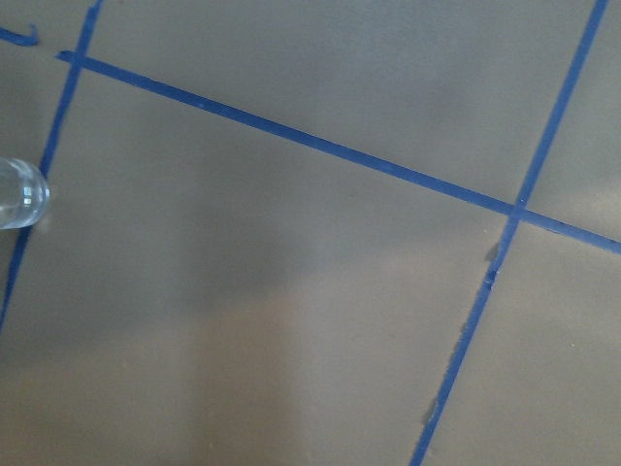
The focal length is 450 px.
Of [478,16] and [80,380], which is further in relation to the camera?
[80,380]

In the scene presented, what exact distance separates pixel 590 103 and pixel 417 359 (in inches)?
10.48

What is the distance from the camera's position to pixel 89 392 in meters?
0.41

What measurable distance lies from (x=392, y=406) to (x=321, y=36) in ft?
1.09

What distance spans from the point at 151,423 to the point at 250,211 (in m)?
0.22

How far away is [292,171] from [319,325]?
0.14 meters

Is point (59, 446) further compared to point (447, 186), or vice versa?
point (59, 446)

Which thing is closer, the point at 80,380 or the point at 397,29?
the point at 397,29

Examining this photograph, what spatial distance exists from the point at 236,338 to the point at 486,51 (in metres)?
0.33

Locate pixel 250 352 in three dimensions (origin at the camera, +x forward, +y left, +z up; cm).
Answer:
(40.5, 5.5, -10.9)

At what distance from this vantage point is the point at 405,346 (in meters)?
0.40

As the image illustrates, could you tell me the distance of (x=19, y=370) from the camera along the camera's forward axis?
0.41 meters

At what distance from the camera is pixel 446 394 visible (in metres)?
0.41

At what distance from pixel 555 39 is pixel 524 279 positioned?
20.5 cm

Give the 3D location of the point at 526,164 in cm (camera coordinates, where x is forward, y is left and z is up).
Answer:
(38.6, -18.5, 5.8)

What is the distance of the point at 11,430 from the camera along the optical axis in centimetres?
41.4

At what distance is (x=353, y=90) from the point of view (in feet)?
1.25

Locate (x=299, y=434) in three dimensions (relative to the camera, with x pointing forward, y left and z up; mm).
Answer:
(411, 11, -186)

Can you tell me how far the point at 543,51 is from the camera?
14.84 inches

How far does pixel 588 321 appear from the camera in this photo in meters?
0.40

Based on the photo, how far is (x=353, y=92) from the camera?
382 mm
